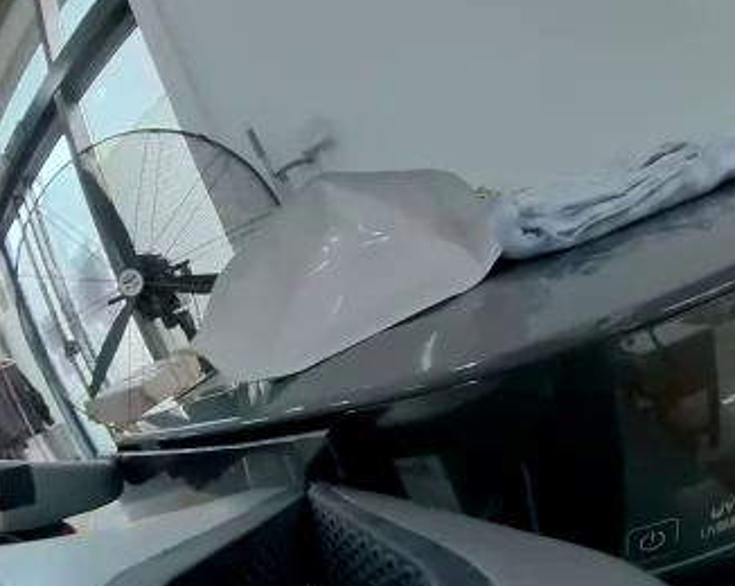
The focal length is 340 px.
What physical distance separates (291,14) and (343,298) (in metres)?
0.985

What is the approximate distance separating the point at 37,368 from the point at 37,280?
3.007 feet

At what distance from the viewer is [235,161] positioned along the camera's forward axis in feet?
2.468

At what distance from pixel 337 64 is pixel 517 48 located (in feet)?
1.411

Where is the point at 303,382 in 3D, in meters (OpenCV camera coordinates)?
(-0.027, 0.039, 0.142)

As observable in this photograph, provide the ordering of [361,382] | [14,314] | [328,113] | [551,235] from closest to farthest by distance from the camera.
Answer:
[361,382] → [551,235] → [328,113] → [14,314]

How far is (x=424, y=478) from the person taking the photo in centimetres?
11.0

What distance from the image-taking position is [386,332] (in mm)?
166

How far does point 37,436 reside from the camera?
2.015 meters

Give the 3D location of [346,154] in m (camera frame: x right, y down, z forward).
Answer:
(-0.048, -0.350, 0.831)

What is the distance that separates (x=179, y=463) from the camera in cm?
12.5

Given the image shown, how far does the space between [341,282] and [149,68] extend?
6.146ft

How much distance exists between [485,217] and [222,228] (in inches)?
29.46

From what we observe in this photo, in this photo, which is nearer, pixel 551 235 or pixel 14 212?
pixel 551 235

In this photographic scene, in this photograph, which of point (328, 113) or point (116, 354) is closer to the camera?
point (116, 354)

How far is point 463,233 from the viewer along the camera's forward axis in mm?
198

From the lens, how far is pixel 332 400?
11.7 cm

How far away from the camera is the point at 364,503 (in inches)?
3.41

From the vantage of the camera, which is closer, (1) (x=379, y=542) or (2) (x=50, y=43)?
(1) (x=379, y=542)

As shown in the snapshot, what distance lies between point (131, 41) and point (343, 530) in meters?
2.173

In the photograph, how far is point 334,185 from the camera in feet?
0.586

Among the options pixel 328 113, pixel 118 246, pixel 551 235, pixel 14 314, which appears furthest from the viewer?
pixel 14 314

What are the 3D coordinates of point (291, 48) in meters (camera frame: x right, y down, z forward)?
(-0.182, -0.660, 0.795)
